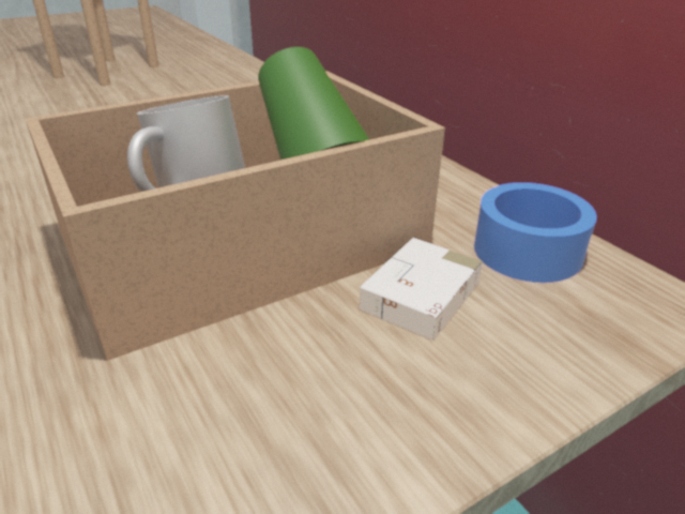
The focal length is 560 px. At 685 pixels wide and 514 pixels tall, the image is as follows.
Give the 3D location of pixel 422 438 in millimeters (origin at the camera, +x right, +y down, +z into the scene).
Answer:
(50, 114, 352)

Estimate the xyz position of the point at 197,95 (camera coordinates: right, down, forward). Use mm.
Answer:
(-141, -156, 543)

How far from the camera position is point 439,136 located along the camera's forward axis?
47.4 cm

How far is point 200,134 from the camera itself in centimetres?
42.6

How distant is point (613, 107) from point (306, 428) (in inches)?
27.70

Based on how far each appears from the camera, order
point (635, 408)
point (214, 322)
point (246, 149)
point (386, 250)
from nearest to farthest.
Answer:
1. point (635, 408)
2. point (214, 322)
3. point (386, 250)
4. point (246, 149)

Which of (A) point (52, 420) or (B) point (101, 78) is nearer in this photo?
(A) point (52, 420)

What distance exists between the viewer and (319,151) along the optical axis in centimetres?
43.1

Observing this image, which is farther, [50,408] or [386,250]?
[386,250]

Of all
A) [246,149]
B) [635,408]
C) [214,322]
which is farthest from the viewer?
[246,149]

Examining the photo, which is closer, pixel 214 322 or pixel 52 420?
pixel 52 420

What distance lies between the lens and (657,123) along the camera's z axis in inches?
30.32

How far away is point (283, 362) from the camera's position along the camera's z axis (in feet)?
1.337

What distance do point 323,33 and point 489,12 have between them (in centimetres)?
58.1

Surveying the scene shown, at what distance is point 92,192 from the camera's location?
53.5cm

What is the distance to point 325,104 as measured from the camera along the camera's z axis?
451 mm

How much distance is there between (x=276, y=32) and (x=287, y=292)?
138.2 cm

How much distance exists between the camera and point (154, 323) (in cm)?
41.4

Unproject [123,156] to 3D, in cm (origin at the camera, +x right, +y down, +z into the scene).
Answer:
(-20.9, -9.5, 53.4)

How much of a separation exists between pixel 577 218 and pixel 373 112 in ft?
0.704

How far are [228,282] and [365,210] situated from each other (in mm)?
128

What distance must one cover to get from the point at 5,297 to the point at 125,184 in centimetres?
14.8

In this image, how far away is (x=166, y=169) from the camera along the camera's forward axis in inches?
17.17
